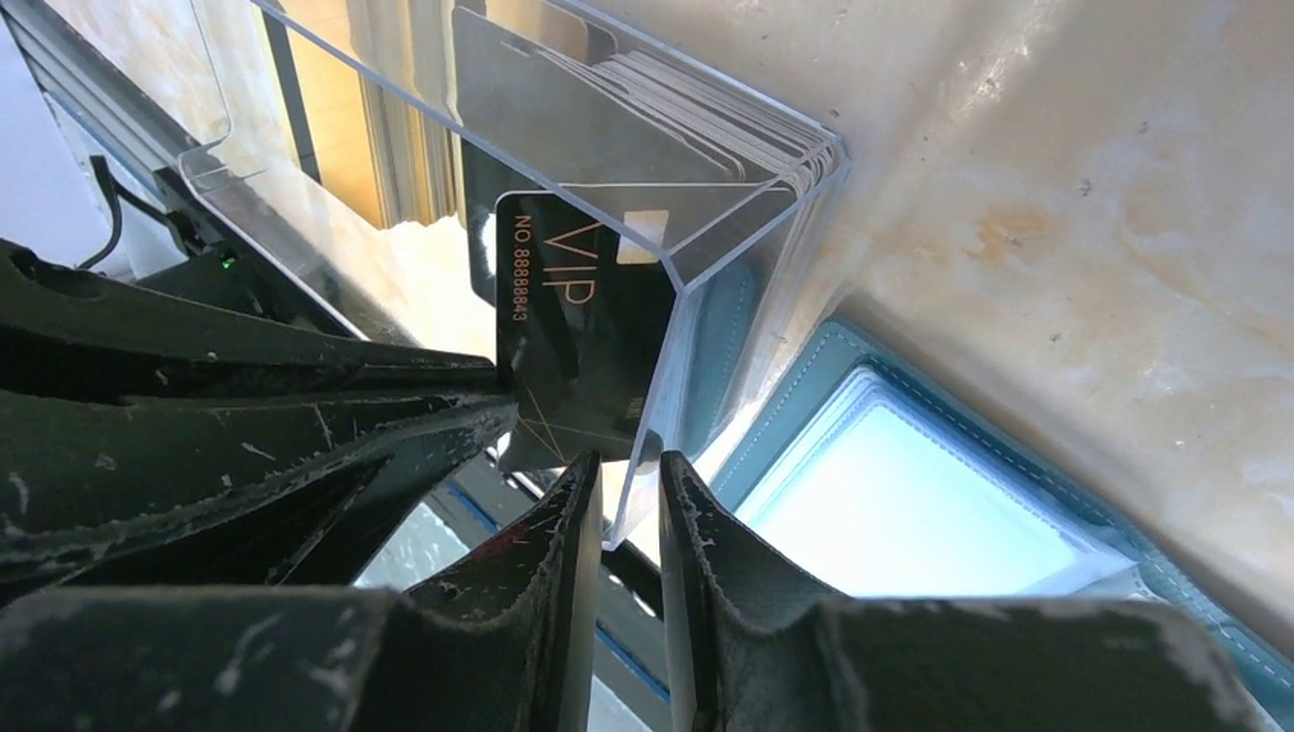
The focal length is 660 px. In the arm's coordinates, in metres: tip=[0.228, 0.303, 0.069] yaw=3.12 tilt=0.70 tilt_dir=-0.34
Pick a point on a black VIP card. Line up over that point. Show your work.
Black VIP card: at (580, 351)
Where the gripper would land: (750, 355)
Error right in the image ≈ -0.008 m
Error up in the image ≈ 0.030 m
Image right, in the arm's axes = (cos(yaw), sin(yaw)) = (cos(3.12), sin(3.12)) = (-1.000, 0.022)
Image up, in the arm's axes = (-sin(yaw), cos(yaw)) = (-0.022, -1.000)
Move = error right * image right + error up * image up = -0.008 * (-1.000, 0.022) + 0.030 * (-0.022, -1.000) = (0.007, -0.030) m
Target = tip + move = (0.228, 0.303) + (0.007, -0.030) = (0.235, 0.273) m
Length of the move = sqrt(0.007^2 + (-0.030)^2) = 0.031 m
Lined up to begin with (within 0.02 m)? 0.031 >= 0.02, so no
